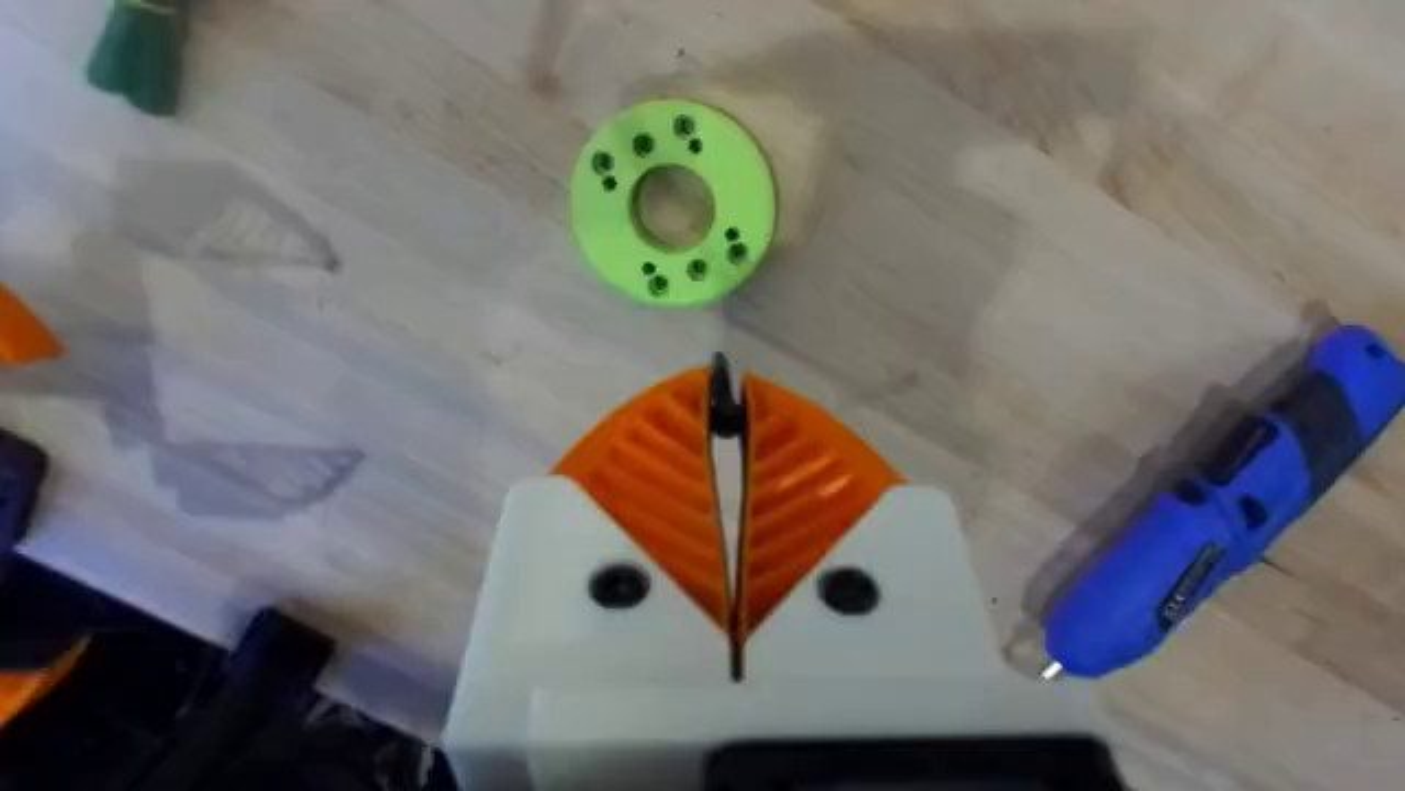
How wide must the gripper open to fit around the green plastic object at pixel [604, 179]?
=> ~8.8 centimeters
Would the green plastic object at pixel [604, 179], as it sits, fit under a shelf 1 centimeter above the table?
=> No
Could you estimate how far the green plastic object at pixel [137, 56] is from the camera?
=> ~33.2 centimeters
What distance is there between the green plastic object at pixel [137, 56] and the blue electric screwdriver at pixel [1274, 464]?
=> ~52.3 centimeters
